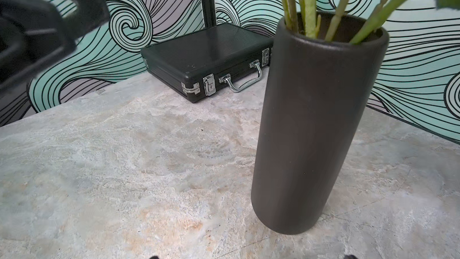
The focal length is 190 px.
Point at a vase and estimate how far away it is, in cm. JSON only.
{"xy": [316, 129], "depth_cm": 14.5}
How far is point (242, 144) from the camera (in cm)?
36.9
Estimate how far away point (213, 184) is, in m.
0.308
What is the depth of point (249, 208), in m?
0.283
